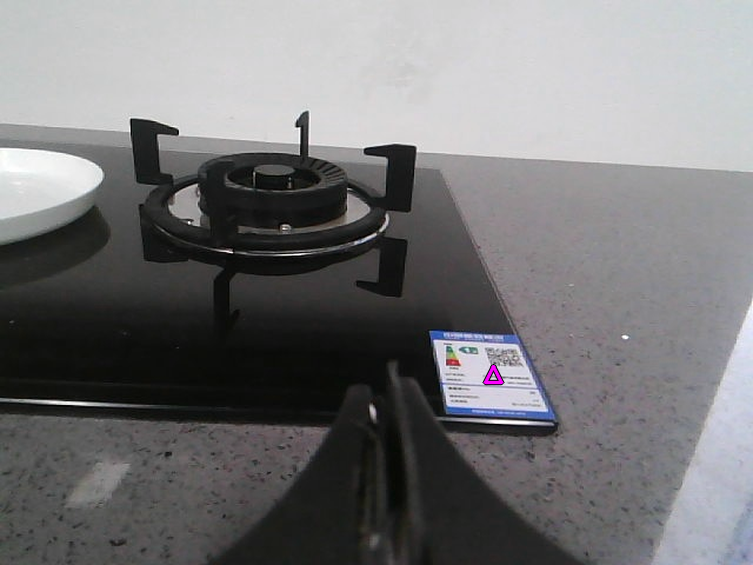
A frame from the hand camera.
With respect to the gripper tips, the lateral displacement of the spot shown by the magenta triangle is 51 millimeters to the right.
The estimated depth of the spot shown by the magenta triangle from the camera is 263 millimeters.
